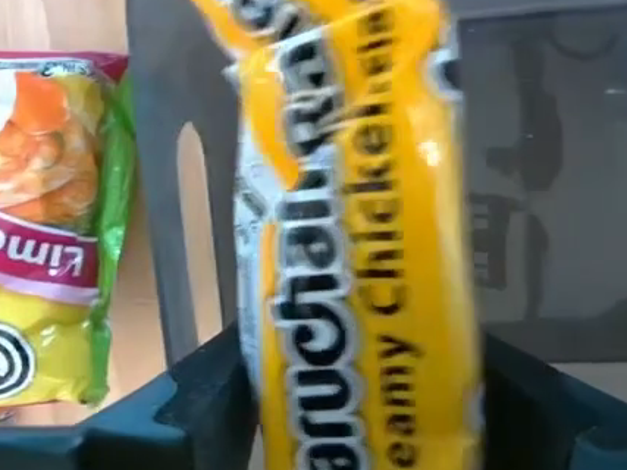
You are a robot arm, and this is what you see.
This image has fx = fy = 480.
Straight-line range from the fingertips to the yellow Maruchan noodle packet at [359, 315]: 0.047 m.
